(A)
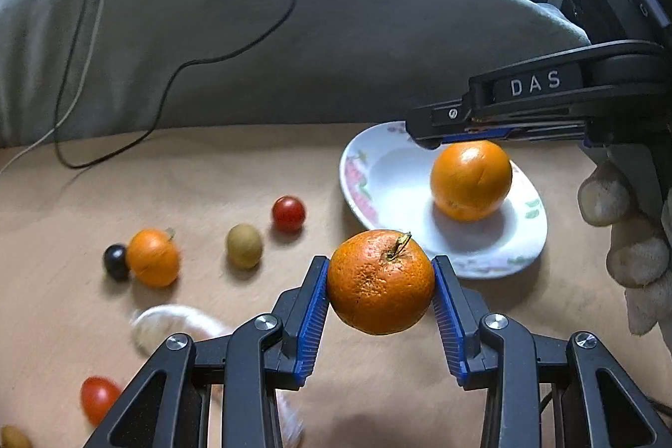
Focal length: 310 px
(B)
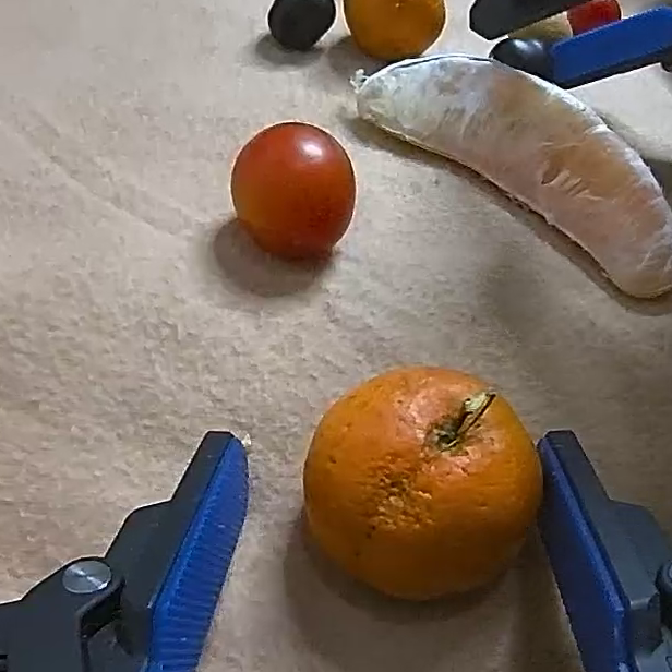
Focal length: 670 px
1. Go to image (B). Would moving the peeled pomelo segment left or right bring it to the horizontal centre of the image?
left
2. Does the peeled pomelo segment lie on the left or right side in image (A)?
left
